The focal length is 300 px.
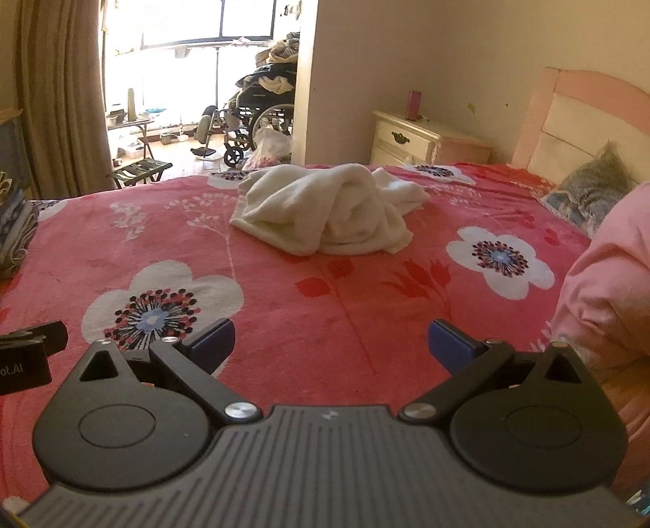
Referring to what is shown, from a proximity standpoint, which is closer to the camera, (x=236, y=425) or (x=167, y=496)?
(x=167, y=496)

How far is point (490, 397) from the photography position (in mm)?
60

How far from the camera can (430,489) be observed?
3.9 centimetres

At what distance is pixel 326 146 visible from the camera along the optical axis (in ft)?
5.12

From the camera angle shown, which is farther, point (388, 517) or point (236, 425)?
point (236, 425)

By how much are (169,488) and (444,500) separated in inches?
1.79

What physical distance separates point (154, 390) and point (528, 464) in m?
0.08

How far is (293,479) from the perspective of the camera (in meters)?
0.04

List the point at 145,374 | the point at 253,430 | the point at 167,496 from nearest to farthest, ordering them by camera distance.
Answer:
the point at 167,496
the point at 253,430
the point at 145,374

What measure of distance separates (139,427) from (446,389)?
0.07 m

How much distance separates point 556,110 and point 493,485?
134.7cm

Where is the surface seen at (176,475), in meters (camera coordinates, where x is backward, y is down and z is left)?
(-0.039, 0.036, 0.027)

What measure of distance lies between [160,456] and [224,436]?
0.56 inches

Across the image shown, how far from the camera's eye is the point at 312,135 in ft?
4.99

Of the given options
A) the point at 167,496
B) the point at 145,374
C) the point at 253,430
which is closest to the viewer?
the point at 167,496

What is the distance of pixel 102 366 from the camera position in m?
0.07

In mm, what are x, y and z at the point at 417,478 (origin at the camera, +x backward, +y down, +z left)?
(-41, 35, -15)

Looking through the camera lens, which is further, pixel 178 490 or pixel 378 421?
pixel 378 421

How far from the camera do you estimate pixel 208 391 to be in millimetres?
67

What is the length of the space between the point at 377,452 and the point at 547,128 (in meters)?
1.33

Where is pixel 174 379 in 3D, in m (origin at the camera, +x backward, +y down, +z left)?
(-0.073, 0.030, 0.044)

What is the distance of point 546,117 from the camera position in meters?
0.87

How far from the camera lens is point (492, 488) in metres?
0.04
